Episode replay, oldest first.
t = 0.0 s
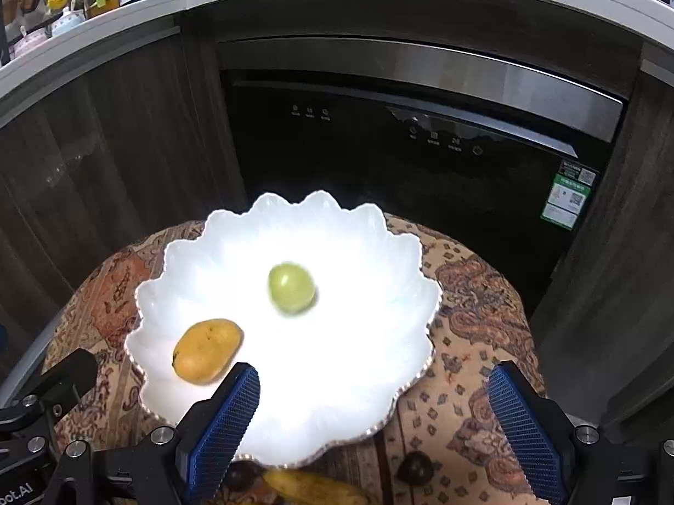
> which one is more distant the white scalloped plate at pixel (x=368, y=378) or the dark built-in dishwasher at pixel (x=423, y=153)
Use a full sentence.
Checking the white scalloped plate at pixel (x=368, y=378) against the dark built-in dishwasher at pixel (x=423, y=153), the farther from the camera turns out to be the dark built-in dishwasher.
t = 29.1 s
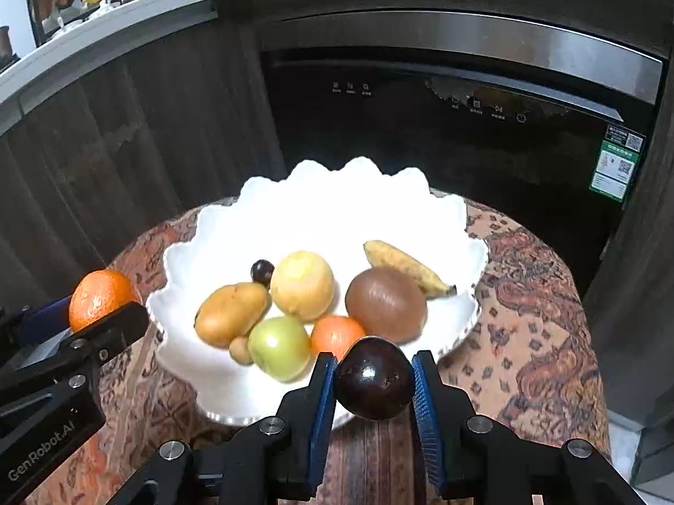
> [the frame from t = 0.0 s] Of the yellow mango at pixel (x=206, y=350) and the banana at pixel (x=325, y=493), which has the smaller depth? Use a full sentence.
Between the banana at pixel (x=325, y=493) and the yellow mango at pixel (x=206, y=350), the nearer to the camera turns out to be the banana.
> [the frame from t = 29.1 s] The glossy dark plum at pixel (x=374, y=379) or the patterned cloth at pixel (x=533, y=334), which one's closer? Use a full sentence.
The nearer to the camera, of the patterned cloth at pixel (x=533, y=334) and the glossy dark plum at pixel (x=374, y=379), is the glossy dark plum.
